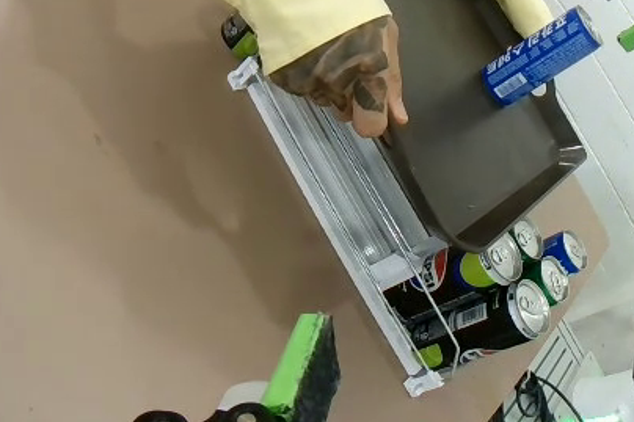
Distance from the tray at (474, 162) to the blue can at (568, 38), in cm? No need to be exact. Roughly 16cm.
What's the grasp width for the blue can at (568, 38), in cm? No need to be exact. Approximately 5cm.
Where along the depth axis is the blue can at (568, 38), counting from the camera, in cm? No need to be exact. About 56cm.
